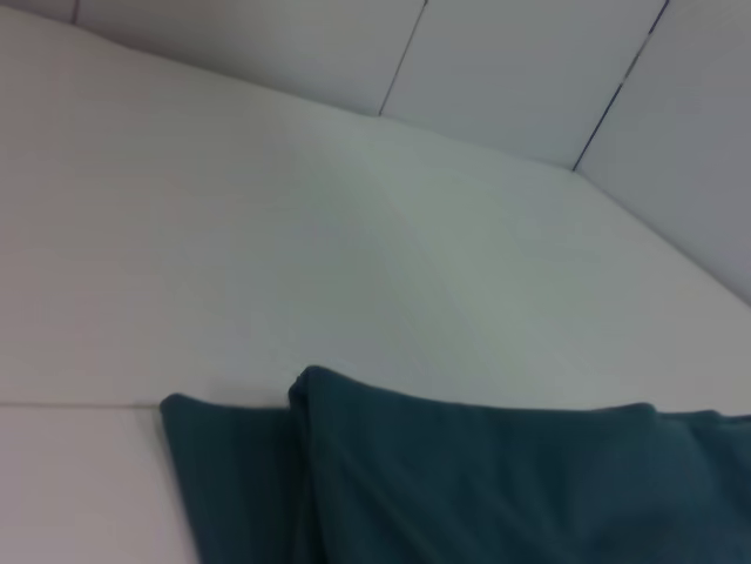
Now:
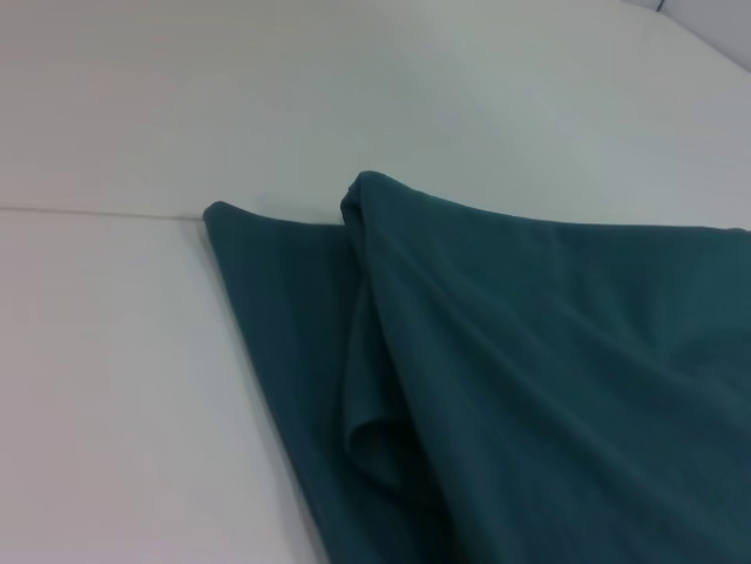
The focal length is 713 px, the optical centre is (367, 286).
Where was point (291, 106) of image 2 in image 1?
[244, 279]
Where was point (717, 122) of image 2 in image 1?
[625, 288]
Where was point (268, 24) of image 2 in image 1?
[224, 191]
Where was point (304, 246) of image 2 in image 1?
[253, 435]
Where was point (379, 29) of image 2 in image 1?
[326, 196]
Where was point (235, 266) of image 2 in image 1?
[187, 460]
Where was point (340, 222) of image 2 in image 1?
[287, 406]
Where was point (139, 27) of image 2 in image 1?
[103, 198]
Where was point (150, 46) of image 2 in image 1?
[114, 218]
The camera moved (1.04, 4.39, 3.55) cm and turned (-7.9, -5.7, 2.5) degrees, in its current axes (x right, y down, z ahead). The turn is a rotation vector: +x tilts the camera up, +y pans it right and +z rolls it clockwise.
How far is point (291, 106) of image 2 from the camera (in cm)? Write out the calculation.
In image 1: (244, 279)
Lens distortion: small
With the camera's turn undone = (244, 279) rotated by (7.9, 5.7, -2.5) degrees = (313, 184)
Disparity in y = 184 - 106 = 78 px
Pixels from centre = 184 - 286 = -102 px
Depth = (focal length · move down - pixels from centre · move ahead) / disparity = (713 · 4.39 - (-102) · 3.55) / 78 = (3130.07 - (-362.1)) / 78 = 3492.17 / 78 = 44.8 cm
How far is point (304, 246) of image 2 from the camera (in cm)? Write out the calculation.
In image 1: (253, 435)
Lens distortion: small
With the camera's turn undone = (253, 435) rotated by (7.9, 5.7, -2.5) degrees = (331, 337)
Disparity in y = 337 - 246 = 91 px
Pixels from centre = 337 - 286 = 51 px
Depth = (focal length · move down - pixels from centre · move ahead) / disparity = (713 · 4.39 - 51 · 3.55) / 91 = (3130.07 - 181.05) / 91 = 2949.02 / 91 = 32.4 cm
